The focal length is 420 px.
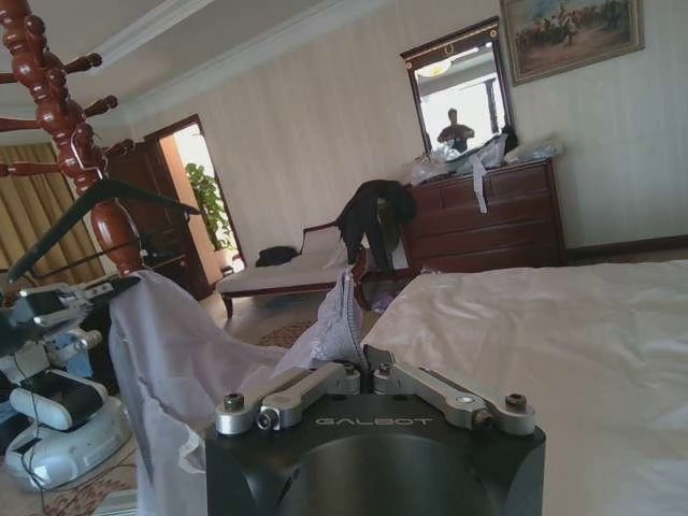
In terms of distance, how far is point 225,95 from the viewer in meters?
4.352

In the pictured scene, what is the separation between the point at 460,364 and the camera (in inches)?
43.59

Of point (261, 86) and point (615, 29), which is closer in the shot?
point (615, 29)

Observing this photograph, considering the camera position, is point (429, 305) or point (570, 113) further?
point (570, 113)

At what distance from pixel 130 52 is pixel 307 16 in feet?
5.013

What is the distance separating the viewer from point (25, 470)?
2098 millimetres

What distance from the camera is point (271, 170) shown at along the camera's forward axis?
4.387 metres

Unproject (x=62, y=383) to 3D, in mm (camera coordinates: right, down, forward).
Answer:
(-1521, 673, 2296)

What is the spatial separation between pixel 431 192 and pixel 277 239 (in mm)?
2007

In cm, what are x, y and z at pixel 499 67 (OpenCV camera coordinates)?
(119.1, -144.5, 311.0)

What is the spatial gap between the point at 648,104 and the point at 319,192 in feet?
8.870

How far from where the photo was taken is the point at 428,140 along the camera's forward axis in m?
3.504

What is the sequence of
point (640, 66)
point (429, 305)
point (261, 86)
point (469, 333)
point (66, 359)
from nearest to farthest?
point (469, 333)
point (429, 305)
point (66, 359)
point (640, 66)
point (261, 86)

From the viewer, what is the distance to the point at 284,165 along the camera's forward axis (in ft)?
14.095

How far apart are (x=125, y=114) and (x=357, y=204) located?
3.585m

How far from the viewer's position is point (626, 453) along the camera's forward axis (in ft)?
2.312

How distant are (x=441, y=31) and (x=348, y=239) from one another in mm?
1771

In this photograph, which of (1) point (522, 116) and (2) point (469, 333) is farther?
(1) point (522, 116)

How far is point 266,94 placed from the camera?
13.556ft

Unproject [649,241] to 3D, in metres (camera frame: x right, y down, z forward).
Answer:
(2.284, -0.146, 3.067)

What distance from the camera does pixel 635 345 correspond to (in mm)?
1006

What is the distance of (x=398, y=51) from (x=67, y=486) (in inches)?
145.11

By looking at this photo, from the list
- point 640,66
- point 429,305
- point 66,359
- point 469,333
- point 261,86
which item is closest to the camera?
point 469,333
